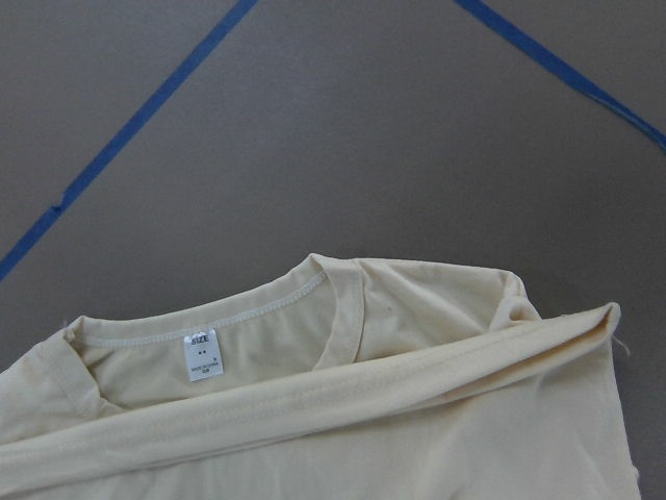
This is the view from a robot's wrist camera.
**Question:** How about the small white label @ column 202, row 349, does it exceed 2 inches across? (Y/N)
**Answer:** N.

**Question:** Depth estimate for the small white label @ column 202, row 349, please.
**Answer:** Roughly 0.282 metres from the viewpoint.

